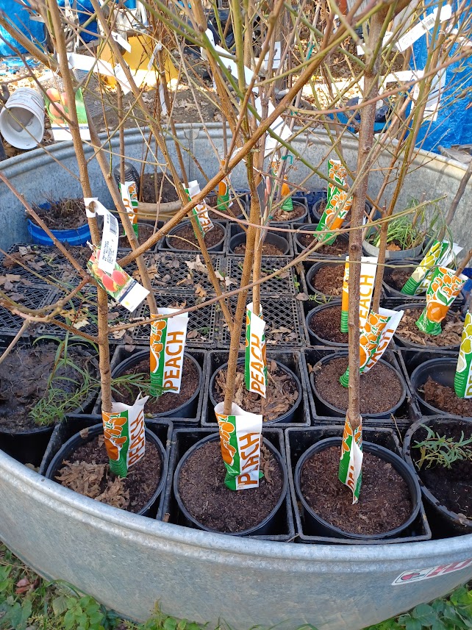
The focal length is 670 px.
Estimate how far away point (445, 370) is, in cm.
178.3
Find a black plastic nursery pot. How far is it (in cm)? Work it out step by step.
Location: (182, 516)
Edge pixels: (169, 462), (291, 513)
Size in the image = sqrt((291 - 169)^2 + (513 - 462)^2) = 132 px
Real size ≈ 28.8 cm
Depth = focal length * real size / size in the image = 670 * 28.8 / 132 = 146.2 cm
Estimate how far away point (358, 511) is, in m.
1.424
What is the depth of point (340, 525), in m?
1.397
